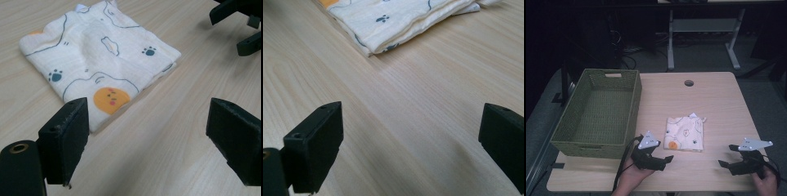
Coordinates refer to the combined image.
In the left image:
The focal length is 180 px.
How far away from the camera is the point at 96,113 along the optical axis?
168 millimetres

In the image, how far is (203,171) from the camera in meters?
0.16

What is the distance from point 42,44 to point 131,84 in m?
0.11

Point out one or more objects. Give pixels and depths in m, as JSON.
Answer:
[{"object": "cloth", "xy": [99, 68], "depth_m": 0.195}, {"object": "table", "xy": [172, 134], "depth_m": 0.179}]

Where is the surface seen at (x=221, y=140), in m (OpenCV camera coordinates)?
(0.046, 0.021, 0.088)

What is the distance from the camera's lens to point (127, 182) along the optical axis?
0.15m

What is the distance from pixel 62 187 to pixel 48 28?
0.17 m

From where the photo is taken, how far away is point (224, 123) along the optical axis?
8.5 centimetres

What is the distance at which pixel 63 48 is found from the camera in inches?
8.24

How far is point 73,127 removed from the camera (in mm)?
79

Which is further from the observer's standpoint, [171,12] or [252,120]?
[171,12]

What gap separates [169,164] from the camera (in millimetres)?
160

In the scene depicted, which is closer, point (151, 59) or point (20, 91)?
point (20, 91)

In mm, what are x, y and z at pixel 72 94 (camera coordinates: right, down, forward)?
(-57, -4, 175)

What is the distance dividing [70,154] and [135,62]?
0.520 feet

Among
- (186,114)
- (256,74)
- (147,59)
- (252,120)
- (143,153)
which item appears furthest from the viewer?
(256,74)

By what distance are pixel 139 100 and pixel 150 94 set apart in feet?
0.05

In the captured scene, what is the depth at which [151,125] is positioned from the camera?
182 millimetres
